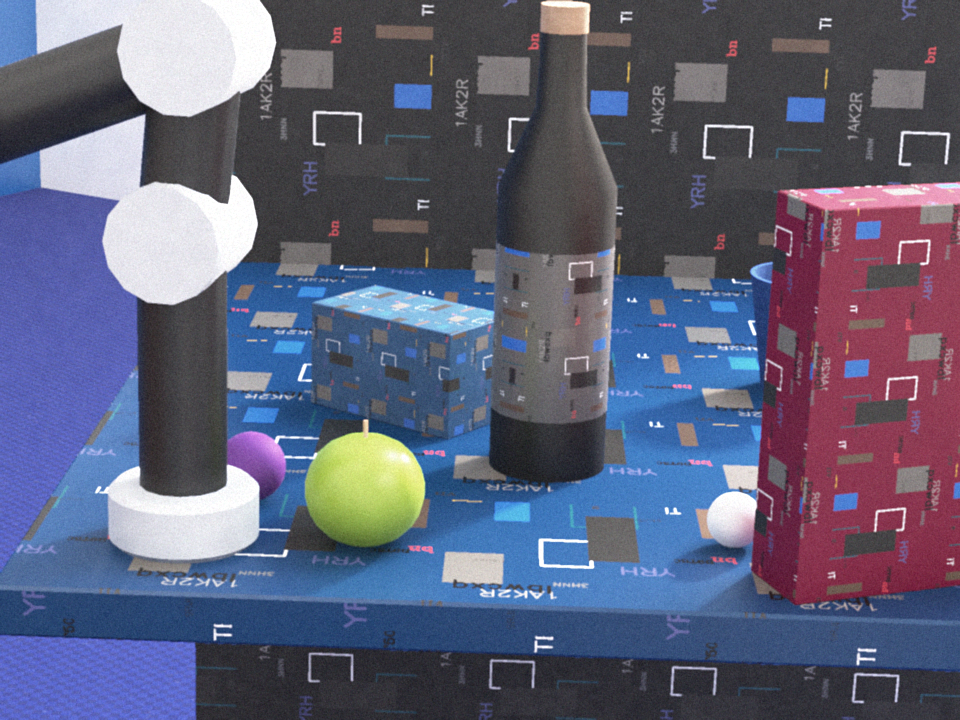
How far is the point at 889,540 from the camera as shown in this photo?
1.170 m

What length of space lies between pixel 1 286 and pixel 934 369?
373.6 cm

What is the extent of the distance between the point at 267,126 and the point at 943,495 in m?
0.877

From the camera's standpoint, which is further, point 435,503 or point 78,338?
point 78,338

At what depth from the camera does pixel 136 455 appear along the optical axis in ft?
4.504

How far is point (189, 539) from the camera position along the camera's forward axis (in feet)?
3.888

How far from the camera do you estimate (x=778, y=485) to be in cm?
116.8

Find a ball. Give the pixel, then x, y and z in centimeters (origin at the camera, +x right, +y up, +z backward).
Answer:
(732, 519), at (14.8, -9.3, -122.6)

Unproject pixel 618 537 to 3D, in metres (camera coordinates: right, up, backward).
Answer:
(0.083, -0.106, -1.254)

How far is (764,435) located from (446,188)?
0.754m

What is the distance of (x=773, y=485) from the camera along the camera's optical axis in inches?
46.20

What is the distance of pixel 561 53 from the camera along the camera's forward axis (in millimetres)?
1294

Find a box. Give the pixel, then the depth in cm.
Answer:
(403, 360), 143.4 cm

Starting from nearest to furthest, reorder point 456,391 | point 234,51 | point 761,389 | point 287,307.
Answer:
point 234,51
point 456,391
point 761,389
point 287,307

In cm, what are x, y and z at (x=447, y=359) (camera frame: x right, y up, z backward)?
(-2.2, 0.0, -140.9)

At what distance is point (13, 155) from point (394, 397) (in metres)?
0.370

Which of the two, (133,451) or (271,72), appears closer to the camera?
(133,451)

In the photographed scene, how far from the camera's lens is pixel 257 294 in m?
1.792

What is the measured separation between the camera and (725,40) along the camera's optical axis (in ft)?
6.039
